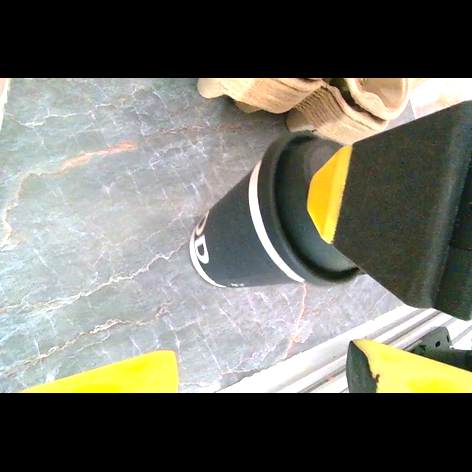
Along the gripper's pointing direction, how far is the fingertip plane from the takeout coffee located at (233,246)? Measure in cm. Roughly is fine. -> 10 centimetres
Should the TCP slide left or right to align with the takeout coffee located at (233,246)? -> left
